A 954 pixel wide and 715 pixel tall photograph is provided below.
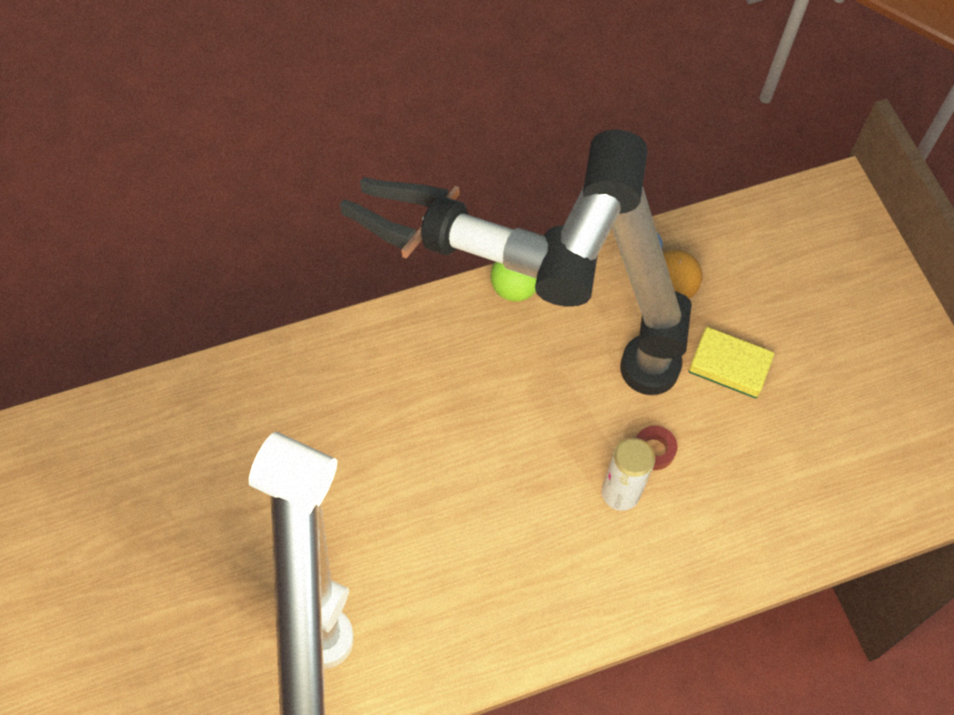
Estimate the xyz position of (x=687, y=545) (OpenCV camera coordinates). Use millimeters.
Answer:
(280, 250, 1799)

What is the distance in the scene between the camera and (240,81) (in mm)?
3182

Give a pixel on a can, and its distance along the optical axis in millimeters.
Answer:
[627,473], 1700 millimeters

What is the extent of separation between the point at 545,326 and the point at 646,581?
397 millimetres

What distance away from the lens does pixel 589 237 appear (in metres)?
1.50

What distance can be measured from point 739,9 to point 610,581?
200.1cm

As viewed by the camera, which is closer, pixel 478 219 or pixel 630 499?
pixel 478 219

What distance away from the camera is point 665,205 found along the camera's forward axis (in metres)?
3.07

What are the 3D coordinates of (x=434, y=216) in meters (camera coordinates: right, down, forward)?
(-0.049, -0.163, 1.559)

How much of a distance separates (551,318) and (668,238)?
226 millimetres

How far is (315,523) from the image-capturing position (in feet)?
4.04

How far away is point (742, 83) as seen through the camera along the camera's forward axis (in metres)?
3.23

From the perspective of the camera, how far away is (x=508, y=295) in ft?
6.28

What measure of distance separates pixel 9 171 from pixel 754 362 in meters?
1.90

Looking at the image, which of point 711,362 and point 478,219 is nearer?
point 478,219

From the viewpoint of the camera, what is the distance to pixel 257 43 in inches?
127.31

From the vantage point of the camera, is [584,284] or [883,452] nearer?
[584,284]

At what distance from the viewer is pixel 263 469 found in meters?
1.21
